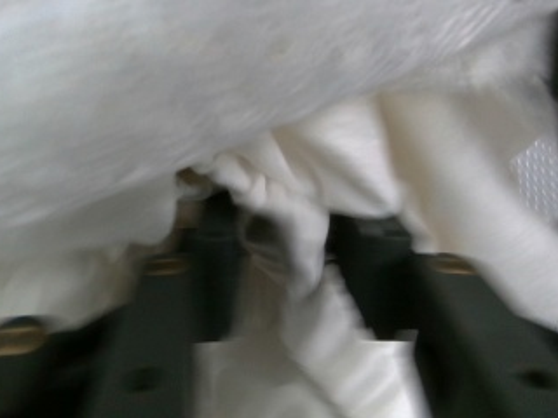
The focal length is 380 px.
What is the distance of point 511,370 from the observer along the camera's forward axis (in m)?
0.053

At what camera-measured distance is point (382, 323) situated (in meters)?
0.081

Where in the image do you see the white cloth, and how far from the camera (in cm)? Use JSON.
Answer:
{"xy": [288, 218], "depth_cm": 9.3}

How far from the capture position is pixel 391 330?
3.20 inches

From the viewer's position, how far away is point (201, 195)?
9.5 cm

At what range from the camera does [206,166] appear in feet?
0.293

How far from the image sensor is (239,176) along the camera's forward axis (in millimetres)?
90

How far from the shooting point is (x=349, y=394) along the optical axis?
0.117 m

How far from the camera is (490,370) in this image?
0.053 m

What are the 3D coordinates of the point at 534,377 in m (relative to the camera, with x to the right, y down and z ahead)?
(0.035, 0.023, 0.053)
